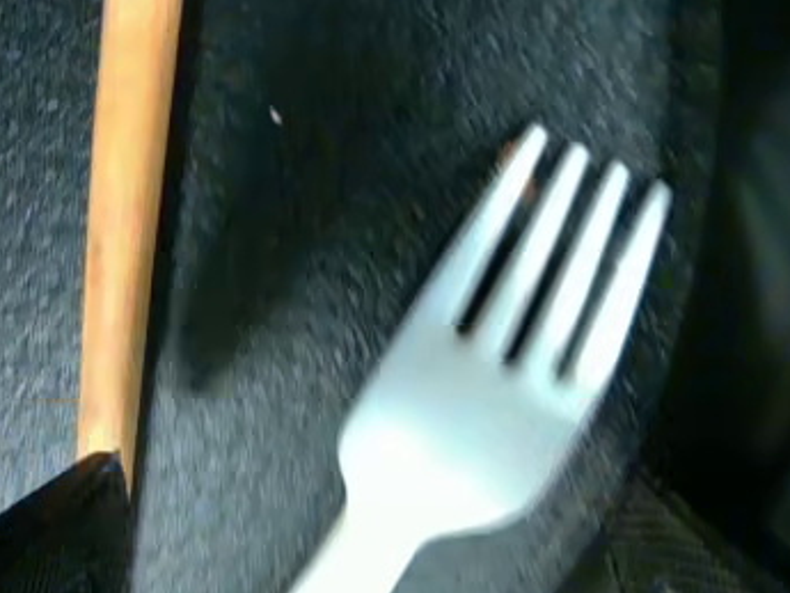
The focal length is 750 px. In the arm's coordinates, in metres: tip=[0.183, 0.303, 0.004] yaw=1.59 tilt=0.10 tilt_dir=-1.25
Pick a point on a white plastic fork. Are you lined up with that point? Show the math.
White plastic fork: pixel (504, 328)
Going straight down, the gripper lands at: (373, 481)
Gap right in the picture ≈ 0.015 m
Gap up in the picture ≈ 0.022 m
Picture right, in the arm's axes = (cos(yaw), sin(yaw)) = (cos(1.59), sin(1.59)) = (-0.019, 1.000)
Picture up, in the arm's axes = (-sin(yaw), cos(yaw)) = (-1.000, -0.019)
Move = gap right × picture right + gap up × picture up = 0.015 × (-0.019, 1.000) + 0.022 × (-1.000, -0.019) = (-0.022, 0.015) m
New position = tip + move = (0.183, 0.303) + (-0.022, 0.015) = (0.161, 0.318) m
Distance to move = √((-0.022)² + 0.015²) = 0.027 m
Lined up (within 0.02 m)? 0.027 ≥ 0.02, so no
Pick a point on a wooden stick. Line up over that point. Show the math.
Wooden stick: pixel (136, 133)
Going straight down, the gripper lands at: (373, 481)
Gap right in the picture ≈ -0.028 m
Gap up in the picture ≈ 0.045 m
Picture right, in the arm's axes = (cos(yaw), sin(yaw)) = (cos(1.59), sin(1.59)) = (-0.019, 1.000)
Picture up, in the arm's axes = (-sin(yaw), cos(yaw)) = (-1.000, -0.019)
Move = gap right × picture right + gap up × picture up = -0.028 × (-0.019, 1.000) + 0.045 × (-1.000, -0.019) = (-0.044, -0.029) m
New position = tip + move = (0.183, 0.303) + (-0.044, -0.029) = (0.139, 0.274) m
Distance to move = √((-0.044)² + (-0.029)²) = 0.053 m
Lined up to begin with (within 0.02 m)? 0.053 ≥ 0.02, so no
